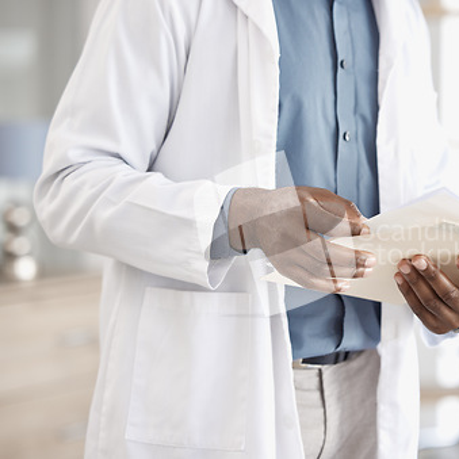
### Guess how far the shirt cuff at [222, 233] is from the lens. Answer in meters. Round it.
1.39 meters

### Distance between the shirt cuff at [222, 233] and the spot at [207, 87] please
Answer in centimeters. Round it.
20 centimeters

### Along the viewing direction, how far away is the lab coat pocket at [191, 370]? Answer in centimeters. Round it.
148 centimeters

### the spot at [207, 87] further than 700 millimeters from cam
Yes

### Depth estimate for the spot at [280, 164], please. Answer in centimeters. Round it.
152 centimeters

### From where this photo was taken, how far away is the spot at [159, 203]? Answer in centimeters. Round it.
140 centimeters

